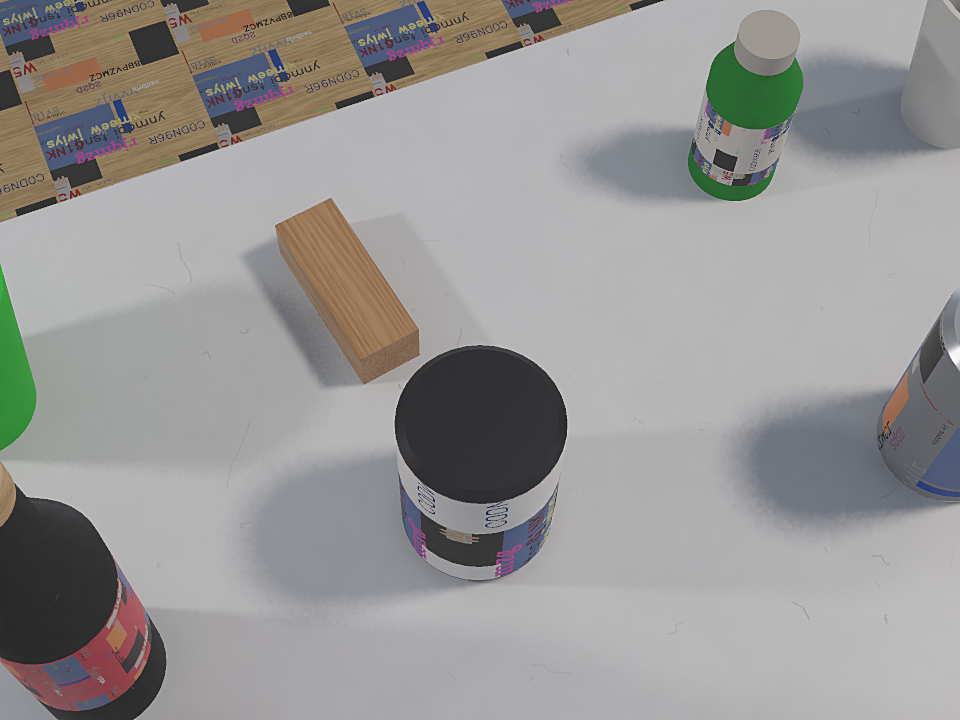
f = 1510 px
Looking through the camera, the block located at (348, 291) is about seventy-six centimetres away.
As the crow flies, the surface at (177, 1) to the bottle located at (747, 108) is one hundred forty centimetres.
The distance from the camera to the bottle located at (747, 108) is seventy-five centimetres.
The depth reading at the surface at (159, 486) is seventy-four centimetres.
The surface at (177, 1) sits two hundred centimetres from the camera.
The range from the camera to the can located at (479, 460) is sixty-three centimetres.
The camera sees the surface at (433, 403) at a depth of sixty-five centimetres.
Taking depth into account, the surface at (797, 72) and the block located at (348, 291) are twenty-five centimetres apart.
